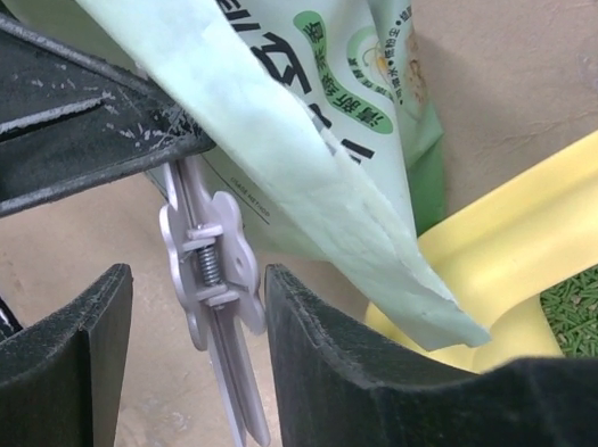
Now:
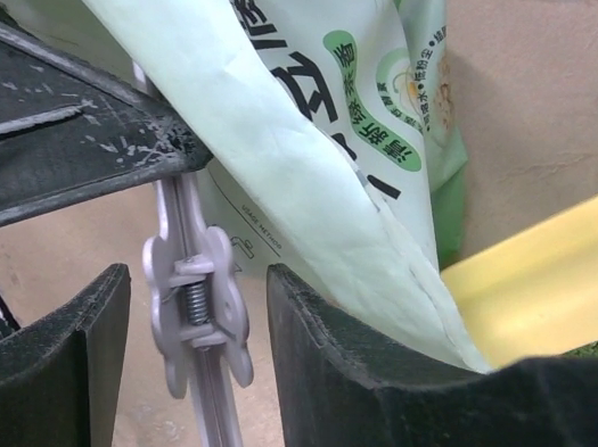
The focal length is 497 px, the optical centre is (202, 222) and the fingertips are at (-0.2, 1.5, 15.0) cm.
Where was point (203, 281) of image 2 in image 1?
[213, 244]
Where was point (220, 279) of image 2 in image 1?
[229, 239]
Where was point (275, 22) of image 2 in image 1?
[248, 7]
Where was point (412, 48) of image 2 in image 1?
[381, 27]
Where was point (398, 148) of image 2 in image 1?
[370, 114]
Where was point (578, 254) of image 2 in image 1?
[544, 204]
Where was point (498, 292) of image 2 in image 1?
[472, 248]
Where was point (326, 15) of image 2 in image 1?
out of view
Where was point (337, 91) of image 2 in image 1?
[310, 66]
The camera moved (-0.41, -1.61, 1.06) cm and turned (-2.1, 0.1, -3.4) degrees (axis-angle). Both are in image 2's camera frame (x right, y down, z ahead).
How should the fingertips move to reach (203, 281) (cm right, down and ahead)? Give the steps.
Match in image 1: (213, 244)
Lens distortion: small
With the camera's turn undone = (213, 244) rotated by (2.1, -0.1, 3.4) degrees = (211, 226)
Parallax in y = 226 - 281 = -55 px
Pixels from centre = 226 - 222 = 4 px
Depth = (focal length * move down - pixels from centre * move ahead) / parallax = (497 * (-1.61) - 4 * 1.06) / (-55) = (-800.17 - 4.24) / (-55) = -804.41 / (-55) = 14.6 cm
Right of the camera = (x - centre x) * depth / focal length = (203 - 202) * 14.6 / 497 = 0.0 cm
Down from the camera = (y - centre y) * depth / focal length = (281 - 222) * 14.6 / 497 = 1.7 cm
Offset = (right, down, depth) - fingertips = (0.0, 1.7, 14.6) - (-0.2, 1.5, 15.0) = (0.2, 0.2, -0.4) cm
Would closing now pinch that exact spot? yes
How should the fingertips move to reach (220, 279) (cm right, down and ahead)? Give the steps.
Match in image 1: (229, 239)
Lens distortion: small
With the camera's turn undone = (229, 239) rotated by (2.1, -0.1, 3.4) degrees = (228, 222)
Parallax in y = 222 - 279 = -57 px
Pixels from centre = 222 - 222 = 0 px
Depth = (focal length * move down - pixels from centre * move ahead) / parallax = (497 * (-1.61) - 0 * 1.06) / (-57) = (-800.17 - 0) / (-57) = -800.17 / (-57) = 14.0 cm
Right of the camera = (x - centre x) * depth / focal length = (220 - 202) * 14.0 / 497 = 0.5 cm
Down from the camera = (y - centre y) * depth / focal length = (279 - 222) * 14.0 / 497 = 1.6 cm
Offset = (right, down, depth) - fingertips = (0.5, 1.6, 14.0) - (-0.2, 1.5, 15.0) = (0.7, 0.1, -1.0) cm
Would closing now pinch that exact spot? yes
